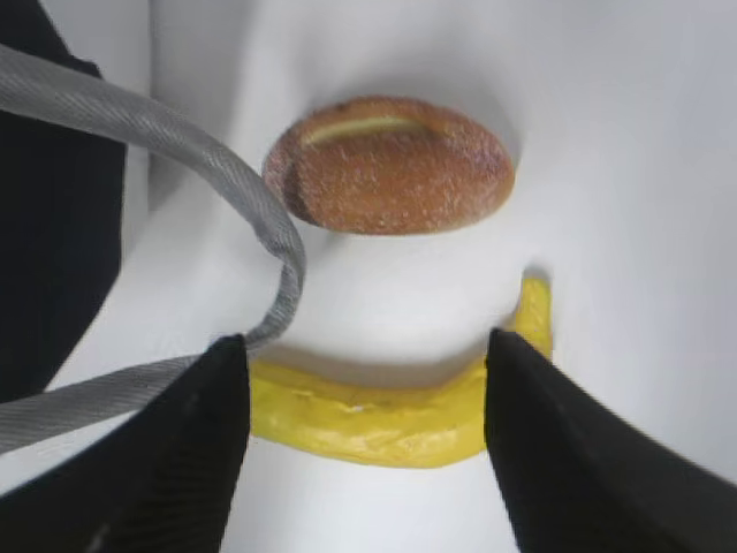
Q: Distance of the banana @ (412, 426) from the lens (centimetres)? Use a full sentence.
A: The banana @ (412, 426) sits 27.2cm from the camera.
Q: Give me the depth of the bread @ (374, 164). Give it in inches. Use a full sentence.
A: The bread @ (374, 164) is at a depth of 9.3in.
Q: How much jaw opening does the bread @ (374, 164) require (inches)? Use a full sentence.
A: The real-world width of the bread @ (374, 164) is close to 2.4in.
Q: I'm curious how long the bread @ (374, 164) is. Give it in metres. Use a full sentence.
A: The longest side of the bread @ (374, 164) is approximately 0.114m.
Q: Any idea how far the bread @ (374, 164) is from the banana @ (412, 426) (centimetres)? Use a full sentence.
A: The segment joining the bread @ (374, 164) and the banana @ (412, 426) has a length of 12.7cm.
